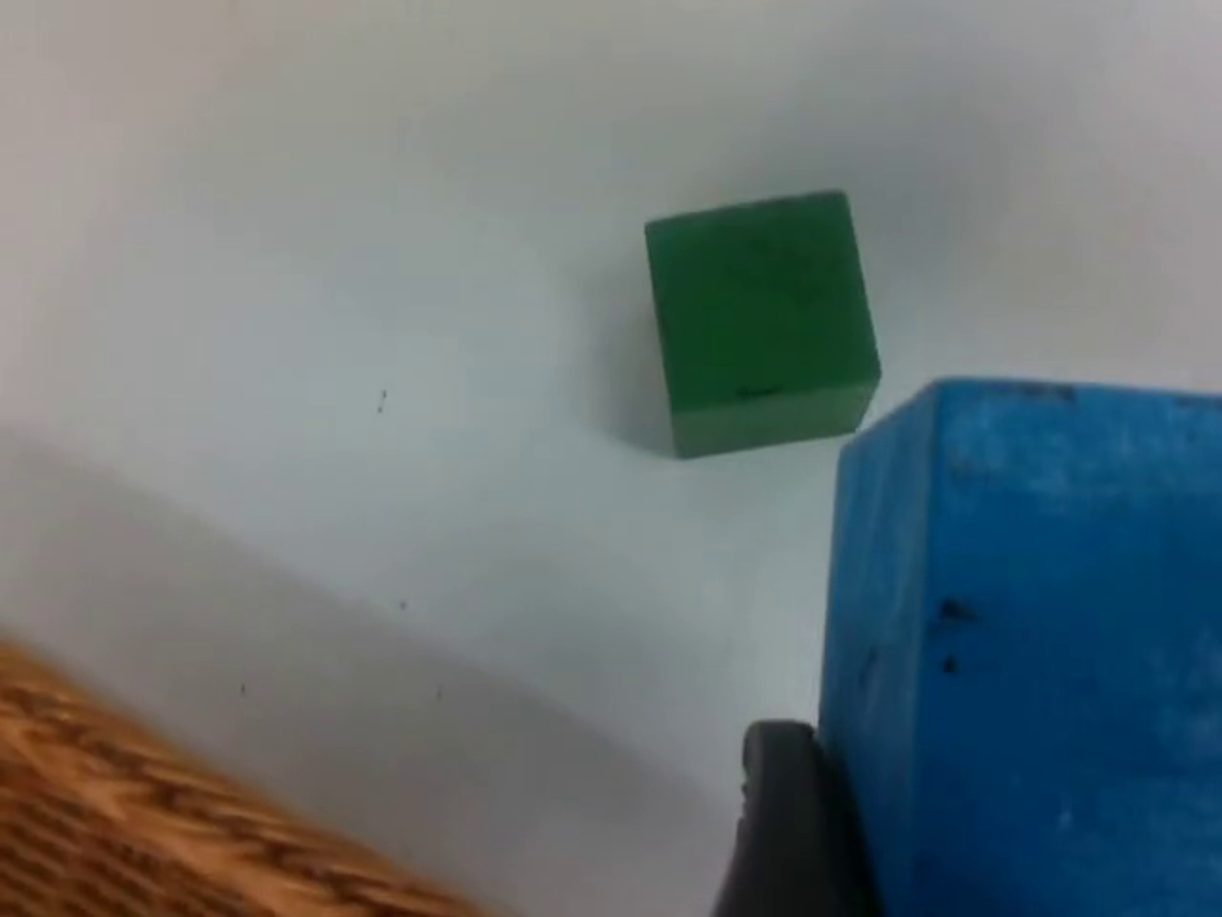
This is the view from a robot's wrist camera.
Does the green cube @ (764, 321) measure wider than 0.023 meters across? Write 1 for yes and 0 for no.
1

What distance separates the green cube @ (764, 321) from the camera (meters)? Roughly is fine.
around 0.27 meters

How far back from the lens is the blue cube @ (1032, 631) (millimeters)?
around 81 millimeters

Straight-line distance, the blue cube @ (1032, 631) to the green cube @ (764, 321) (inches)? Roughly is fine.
around 8 inches

